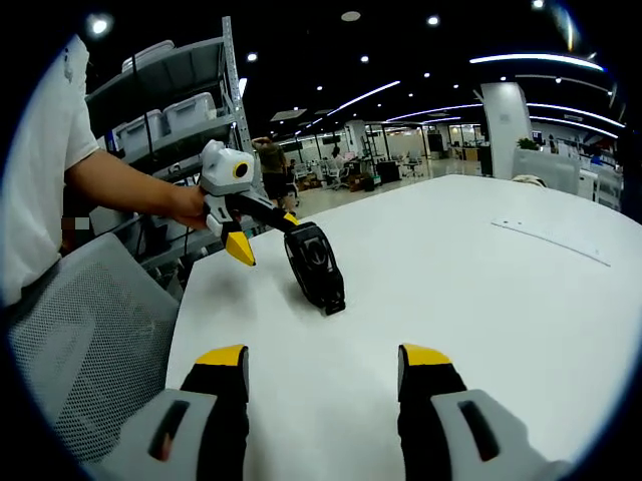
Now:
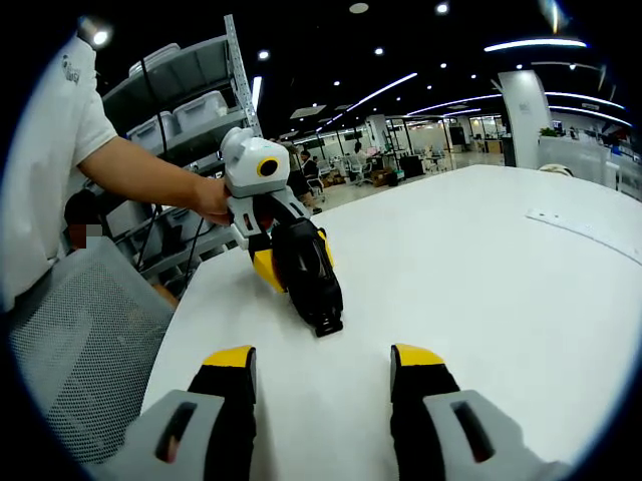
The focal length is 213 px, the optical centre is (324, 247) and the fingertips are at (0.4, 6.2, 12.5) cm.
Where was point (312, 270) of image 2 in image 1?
[324, 263]
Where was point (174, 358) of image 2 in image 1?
[184, 352]
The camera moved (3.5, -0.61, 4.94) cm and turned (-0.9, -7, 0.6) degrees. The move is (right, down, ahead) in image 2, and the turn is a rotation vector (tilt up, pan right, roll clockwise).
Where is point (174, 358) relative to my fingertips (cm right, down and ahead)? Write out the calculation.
Same point in image 1: (184, 352)
Lens distortion: too large to triangulate
Depth by eye ~ 17.4 cm
Right of the camera ~ -17.3 cm
Down from the camera ~ 12.8 cm
From the fingertips = (right, down, depth) - fingertips = (-17.3, 12.8, 17.4) - (0.4, 6.2, 12.5) = (-17.7, 6.6, 4.9) cm
Would closing now pinch that exact spot? no
